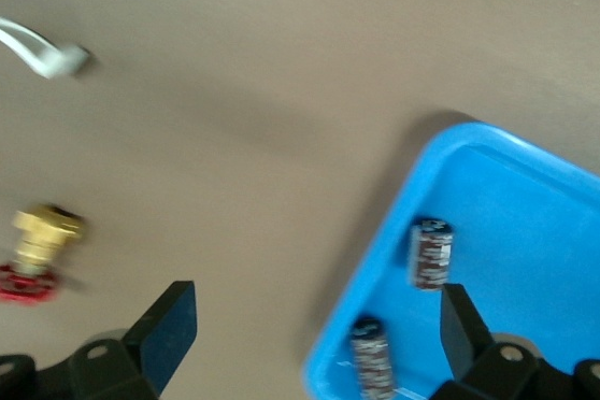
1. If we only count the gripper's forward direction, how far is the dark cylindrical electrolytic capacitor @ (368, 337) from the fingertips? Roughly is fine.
around 15 cm
